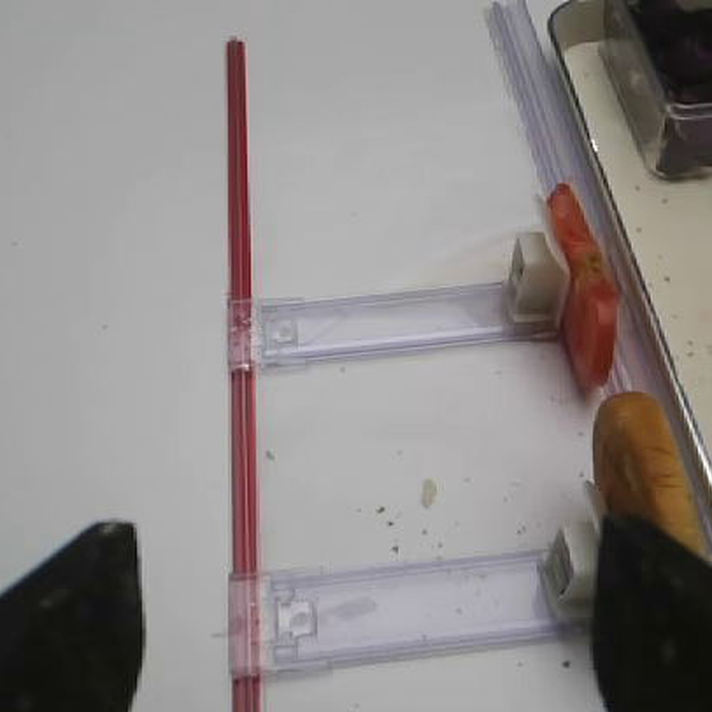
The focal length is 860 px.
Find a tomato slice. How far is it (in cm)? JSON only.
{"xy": [593, 299], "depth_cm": 34.6}
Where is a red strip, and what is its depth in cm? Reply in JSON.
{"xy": [242, 381], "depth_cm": 39.4}
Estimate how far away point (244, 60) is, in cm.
52.4
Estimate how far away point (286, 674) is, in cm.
32.0
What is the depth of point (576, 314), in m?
0.364
